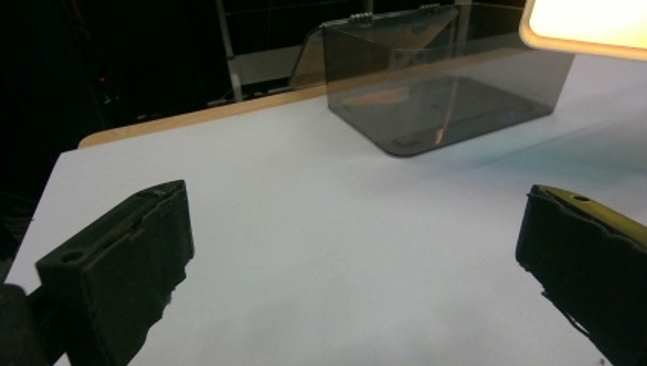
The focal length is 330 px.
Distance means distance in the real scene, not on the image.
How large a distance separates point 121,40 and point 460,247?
6.108 ft

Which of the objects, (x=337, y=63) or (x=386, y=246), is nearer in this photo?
(x=386, y=246)

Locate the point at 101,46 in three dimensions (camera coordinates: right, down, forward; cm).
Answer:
(-108.1, -66.9, 160.5)

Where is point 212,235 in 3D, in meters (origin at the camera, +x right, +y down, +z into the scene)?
(-0.078, 0.038, 0.236)

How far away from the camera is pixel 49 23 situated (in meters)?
1.056

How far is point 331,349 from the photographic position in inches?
6.43

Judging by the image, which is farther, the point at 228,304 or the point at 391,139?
the point at 391,139

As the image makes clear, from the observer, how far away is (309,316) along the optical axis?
17.9cm

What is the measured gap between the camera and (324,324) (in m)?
0.175

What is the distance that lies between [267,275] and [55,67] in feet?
4.372

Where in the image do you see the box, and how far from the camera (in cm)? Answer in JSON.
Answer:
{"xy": [449, 84], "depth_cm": 28.2}

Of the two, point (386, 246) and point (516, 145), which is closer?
point (386, 246)

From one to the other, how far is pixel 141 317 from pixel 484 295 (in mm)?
178

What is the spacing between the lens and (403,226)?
0.768 ft

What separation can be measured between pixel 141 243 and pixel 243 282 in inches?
5.61

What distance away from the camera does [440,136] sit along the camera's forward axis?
311 millimetres

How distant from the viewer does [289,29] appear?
5.348 ft

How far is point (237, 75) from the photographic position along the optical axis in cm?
163.2
